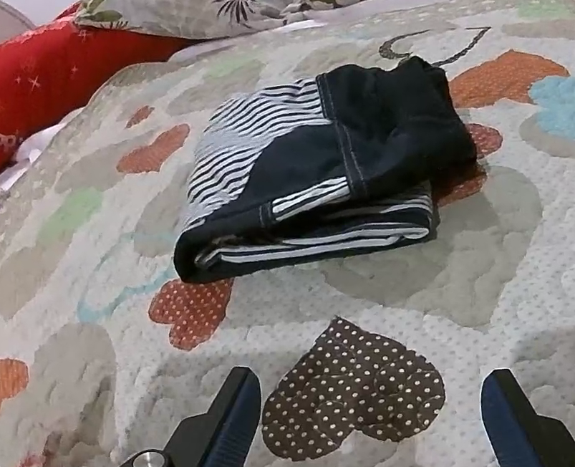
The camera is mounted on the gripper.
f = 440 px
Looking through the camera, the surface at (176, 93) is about 0.560 metres away.
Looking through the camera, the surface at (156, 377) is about 0.226 metres away.
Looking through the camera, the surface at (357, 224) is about 0.230 metres away.
